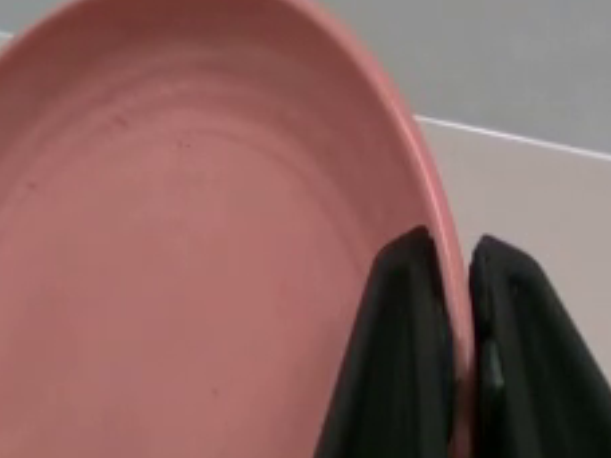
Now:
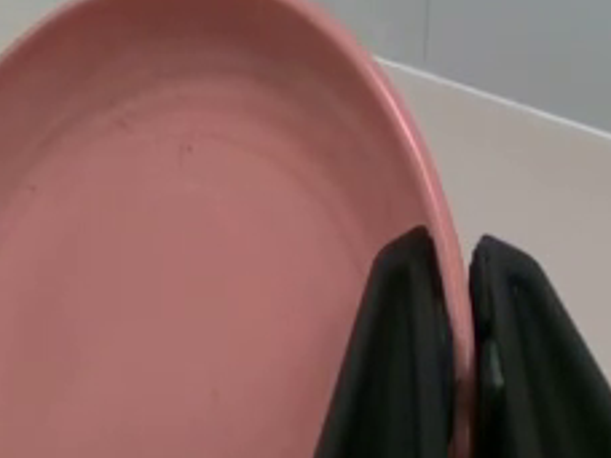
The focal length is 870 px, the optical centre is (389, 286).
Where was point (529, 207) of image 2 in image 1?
hidden
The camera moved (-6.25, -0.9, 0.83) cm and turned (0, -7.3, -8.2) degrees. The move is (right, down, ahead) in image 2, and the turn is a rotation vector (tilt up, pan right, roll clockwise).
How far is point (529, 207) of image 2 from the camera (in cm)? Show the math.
In image 1: hidden, so can't triangulate
Estimated depth ~ 60.4 cm
